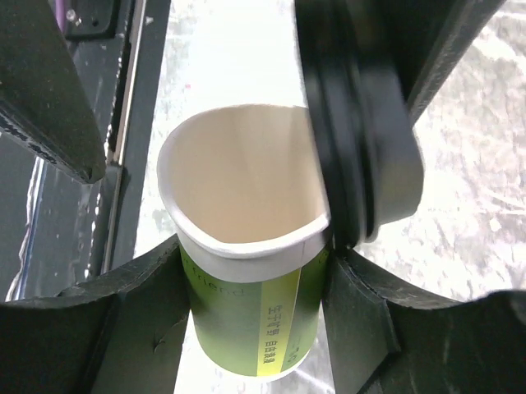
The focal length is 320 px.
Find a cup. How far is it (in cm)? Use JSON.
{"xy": [251, 336], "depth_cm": 11.8}
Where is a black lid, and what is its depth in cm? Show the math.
Pixel: (366, 143)
Endpoints: (313, 126), (405, 107)
Apparent size = sqrt((405 - 313)^2 + (126 - 107)^2) = 94 px
Physical size: about 2.3 cm
Distance from the camera = focal length * physical size / apparent size = 320 * 2.3 / 94 = 7.8 cm
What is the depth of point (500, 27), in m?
0.22
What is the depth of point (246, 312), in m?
0.11
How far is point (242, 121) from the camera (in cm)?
13.7
